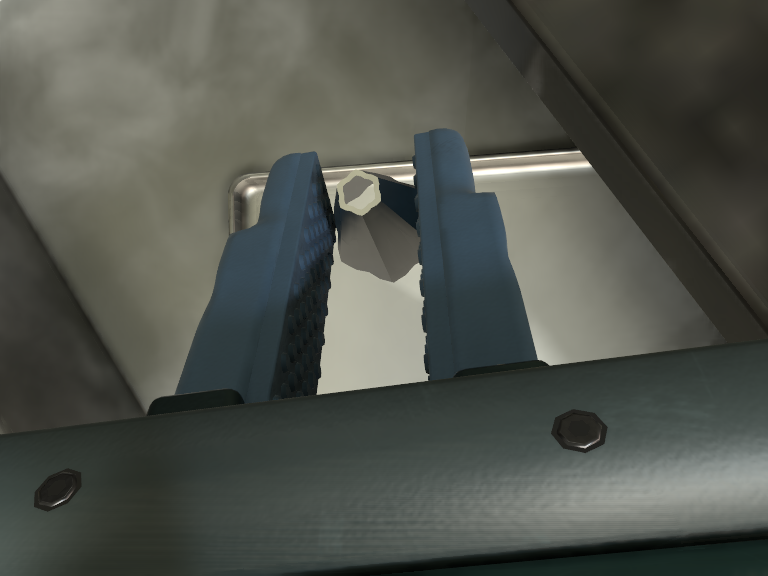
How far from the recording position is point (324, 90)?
0.384 meters

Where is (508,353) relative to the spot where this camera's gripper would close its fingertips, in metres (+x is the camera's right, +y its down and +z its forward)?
(0.019, 0.033, -0.065)

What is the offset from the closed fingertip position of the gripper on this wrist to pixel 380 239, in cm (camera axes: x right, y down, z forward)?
(0.2, 1.5, -1.8)

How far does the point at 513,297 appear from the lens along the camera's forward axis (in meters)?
0.095

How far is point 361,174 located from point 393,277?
0.038 m

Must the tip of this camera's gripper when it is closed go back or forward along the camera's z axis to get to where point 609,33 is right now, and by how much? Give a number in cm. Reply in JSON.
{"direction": "forward", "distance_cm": 3.4}

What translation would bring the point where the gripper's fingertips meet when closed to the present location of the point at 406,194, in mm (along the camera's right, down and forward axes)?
(7, 5, -14)

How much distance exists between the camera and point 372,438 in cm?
6.3

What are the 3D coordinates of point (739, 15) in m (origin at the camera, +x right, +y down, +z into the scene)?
(0.096, -0.074, 0.180)

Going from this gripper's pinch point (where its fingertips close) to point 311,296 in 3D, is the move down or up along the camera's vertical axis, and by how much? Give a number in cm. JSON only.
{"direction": "down", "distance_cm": 2.6}

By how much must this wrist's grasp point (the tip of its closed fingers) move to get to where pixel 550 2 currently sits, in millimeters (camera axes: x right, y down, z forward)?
(49, -56, 37)

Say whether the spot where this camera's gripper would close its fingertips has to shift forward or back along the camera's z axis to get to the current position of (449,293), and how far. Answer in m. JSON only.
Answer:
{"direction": "back", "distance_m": 0.053}

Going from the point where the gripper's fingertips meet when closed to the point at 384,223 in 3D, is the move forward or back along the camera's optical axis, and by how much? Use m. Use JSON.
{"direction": "back", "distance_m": 0.022}

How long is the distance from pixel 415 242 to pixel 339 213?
2.4 centimetres

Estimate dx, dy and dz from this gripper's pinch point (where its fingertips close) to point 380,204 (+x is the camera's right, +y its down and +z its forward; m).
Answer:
(0.002, 0.009, -0.030)

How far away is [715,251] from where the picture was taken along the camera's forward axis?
177 millimetres

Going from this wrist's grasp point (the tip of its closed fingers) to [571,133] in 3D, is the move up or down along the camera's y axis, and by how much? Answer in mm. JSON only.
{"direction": "up", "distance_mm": 26}

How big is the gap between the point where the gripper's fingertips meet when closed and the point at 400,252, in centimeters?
1.9

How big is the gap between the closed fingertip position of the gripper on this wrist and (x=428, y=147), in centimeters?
1.9

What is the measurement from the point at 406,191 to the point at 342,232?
0.052 feet
